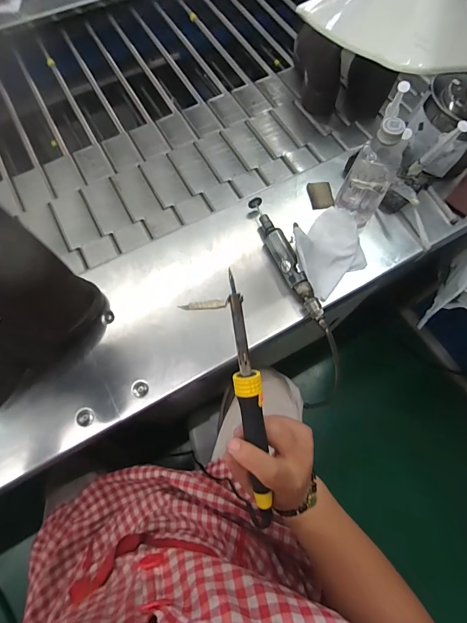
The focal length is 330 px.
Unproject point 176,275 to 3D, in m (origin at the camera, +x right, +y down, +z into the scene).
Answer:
(-0.096, -0.061, 0.559)

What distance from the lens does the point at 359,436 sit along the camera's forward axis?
66.41 inches

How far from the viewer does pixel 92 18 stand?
35.35 inches

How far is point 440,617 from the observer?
46.47 inches

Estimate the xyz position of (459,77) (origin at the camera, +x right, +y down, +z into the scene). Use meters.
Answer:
(0.381, -0.395, 0.560)

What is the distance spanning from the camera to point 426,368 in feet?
4.363

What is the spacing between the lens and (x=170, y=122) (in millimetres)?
748

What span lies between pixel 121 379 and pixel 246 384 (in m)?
0.282

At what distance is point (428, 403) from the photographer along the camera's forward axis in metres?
1.337

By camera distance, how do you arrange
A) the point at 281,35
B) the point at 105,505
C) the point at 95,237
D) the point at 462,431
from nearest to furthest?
1. the point at 105,505
2. the point at 95,237
3. the point at 281,35
4. the point at 462,431

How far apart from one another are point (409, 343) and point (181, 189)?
1.143 meters

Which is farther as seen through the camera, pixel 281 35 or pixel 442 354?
pixel 442 354

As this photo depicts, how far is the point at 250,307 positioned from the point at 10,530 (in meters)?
1.202

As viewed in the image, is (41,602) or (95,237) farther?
(95,237)

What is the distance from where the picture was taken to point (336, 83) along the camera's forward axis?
72.5cm

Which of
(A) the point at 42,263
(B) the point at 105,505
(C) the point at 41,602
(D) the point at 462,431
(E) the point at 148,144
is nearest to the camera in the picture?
(A) the point at 42,263

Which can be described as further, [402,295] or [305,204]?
[402,295]

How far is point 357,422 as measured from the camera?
1.655 metres

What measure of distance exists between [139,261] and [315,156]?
438 millimetres

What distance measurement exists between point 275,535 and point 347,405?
133.5 cm

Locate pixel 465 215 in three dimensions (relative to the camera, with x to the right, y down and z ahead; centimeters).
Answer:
(42.8, -17.7, 61.3)

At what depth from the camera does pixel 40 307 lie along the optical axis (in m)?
0.306

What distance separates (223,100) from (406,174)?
0.451 m
